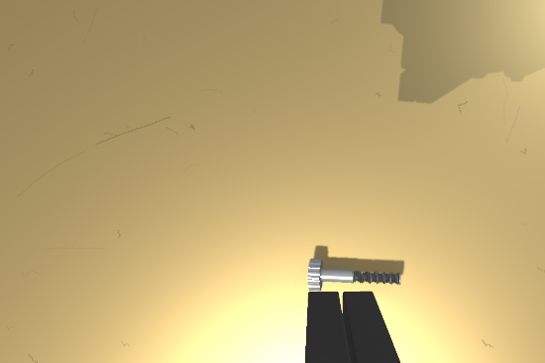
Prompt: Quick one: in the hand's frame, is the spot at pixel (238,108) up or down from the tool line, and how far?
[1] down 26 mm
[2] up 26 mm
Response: 2

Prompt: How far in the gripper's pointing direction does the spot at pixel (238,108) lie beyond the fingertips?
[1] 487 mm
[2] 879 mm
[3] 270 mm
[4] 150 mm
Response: 4

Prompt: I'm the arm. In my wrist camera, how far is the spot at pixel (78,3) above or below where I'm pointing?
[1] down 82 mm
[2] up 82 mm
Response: 2

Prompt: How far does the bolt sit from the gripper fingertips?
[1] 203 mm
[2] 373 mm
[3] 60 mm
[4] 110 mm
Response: 4

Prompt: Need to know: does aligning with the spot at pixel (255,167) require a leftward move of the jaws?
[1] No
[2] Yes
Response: 2

